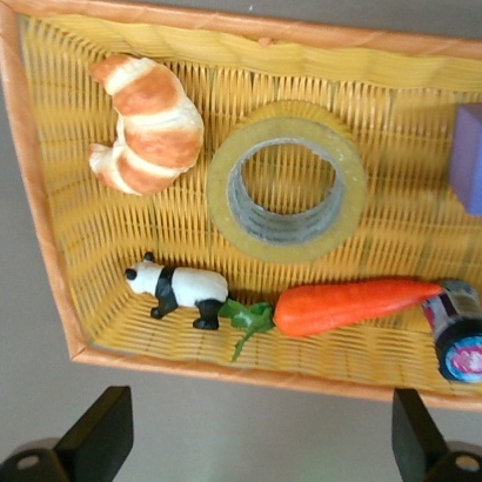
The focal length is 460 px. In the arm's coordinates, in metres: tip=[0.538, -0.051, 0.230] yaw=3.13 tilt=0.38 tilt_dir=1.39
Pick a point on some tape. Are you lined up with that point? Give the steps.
Tape: pixel (275, 238)
Where the gripper would land: (295, 192)
Gap right in the image ~ -0.013 m
Gap up in the image ~ -0.021 m
Image right, in the arm's axes = (cos(yaw), sin(yaw)) = (cos(3.13), sin(3.13)) = (-1.000, 0.012)
Image up, in the arm's axes = (-sin(yaw), cos(yaw)) = (-0.012, -1.000)
Move = gap right * image right + gap up * image up = -0.013 * (-1.000, 0.012) + (-0.021) * (-0.012, -1.000) = (0.013, 0.021) m
Goal = tip + move = (0.538, -0.051) + (0.013, 0.021) = (0.551, -0.030) m
Length of the move = sqrt(0.013**2 + 0.021**2) = 0.025 m
Lined up (within 0.02 m)? 0.025 >= 0.02, so no
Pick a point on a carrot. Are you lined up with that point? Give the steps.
Carrot: pixel (308, 309)
Where the gripper would land: (295, 192)
Gap right in the image ~ 0.011 m
Gap up in the image ~ -0.095 m
Image right, in the arm's axes = (cos(yaw), sin(yaw)) = (cos(3.13), sin(3.13)) = (-1.000, 0.012)
Image up, in the arm's axes = (-sin(yaw), cos(yaw)) = (-0.012, -1.000)
Move = gap right * image right + gap up * image up = 0.011 * (-1.000, 0.012) + (-0.095) * (-0.012, -1.000) = (-0.010, 0.095) m
Goal = tip + move = (0.538, -0.051) + (-0.010, 0.095) = (0.528, 0.044) m
Length of the move = sqrt((-0.010)**2 + 0.095**2) = 0.096 m
Lined up (within 0.02 m)? 0.096 >= 0.02, so no
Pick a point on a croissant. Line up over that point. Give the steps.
Croissant: pixel (158, 145)
Where the gripper would land: (295, 192)
Gap right in the image ~ -0.088 m
Gap up in the image ~ 0.054 m
Image right, in the arm's axes = (cos(yaw), sin(yaw)) = (cos(3.13), sin(3.13)) = (-1.000, 0.012)
Image up, in the arm's axes = (-sin(yaw), cos(yaw)) = (-0.012, -1.000)
Move = gap right * image right + gap up * image up = -0.088 * (-1.000, 0.012) + 0.054 * (-0.012, -1.000) = (0.087, -0.055) m
Goal = tip + move = (0.538, -0.051) + (0.087, -0.055) = (0.625, -0.106) m
Length of the move = sqrt(0.087**2 + (-0.055)**2) = 0.103 m
Lined up before moving (within 0.02 m)? 0.103 >= 0.02, so no
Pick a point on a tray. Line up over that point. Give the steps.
Tray: pixel (395, 86)
Where the gripper would land: (295, 192)
Gap right in the image ~ 0.073 m
Gap up in the image ~ 0.083 m
Image right, in the arm's axes = (cos(yaw), sin(yaw)) = (cos(3.13), sin(3.13)) = (-1.000, 0.012)
Image up, in the arm's axes = (-sin(yaw), cos(yaw)) = (-0.012, -1.000)
Move = gap right * image right + gap up * image up = 0.073 * (-1.000, 0.012) + 0.083 * (-0.012, -1.000) = (-0.074, -0.082) m
Goal = tip + move = (0.538, -0.051) + (-0.074, -0.082) = (0.464, -0.133) m
Length of the move = sqrt((-0.074)**2 + (-0.082)**2) = 0.110 m
Lined up before moving (within 0.02 m)? 0.110 >= 0.02, so no
